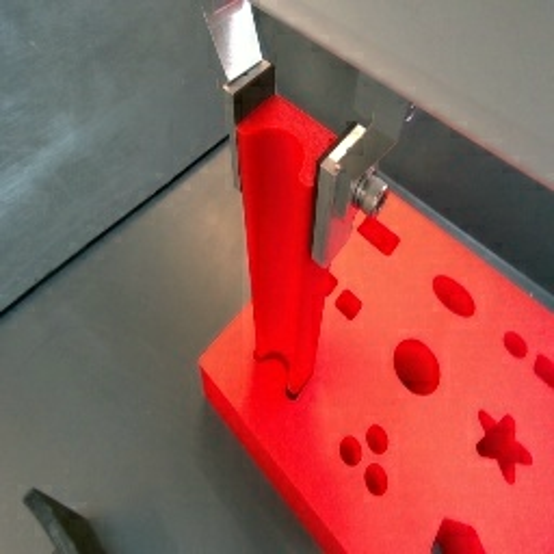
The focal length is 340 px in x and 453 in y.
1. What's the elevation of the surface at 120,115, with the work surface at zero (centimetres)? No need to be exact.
About 5 cm
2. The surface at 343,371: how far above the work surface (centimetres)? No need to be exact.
About 5 cm
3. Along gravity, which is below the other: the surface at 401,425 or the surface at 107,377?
The surface at 107,377
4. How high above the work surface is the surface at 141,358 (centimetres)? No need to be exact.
About 0 cm
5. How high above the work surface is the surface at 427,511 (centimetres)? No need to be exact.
About 5 cm
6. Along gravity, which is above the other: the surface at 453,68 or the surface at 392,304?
The surface at 453,68
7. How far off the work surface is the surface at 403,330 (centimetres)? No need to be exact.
About 5 cm
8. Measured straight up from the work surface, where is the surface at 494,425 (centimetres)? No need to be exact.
About 5 cm
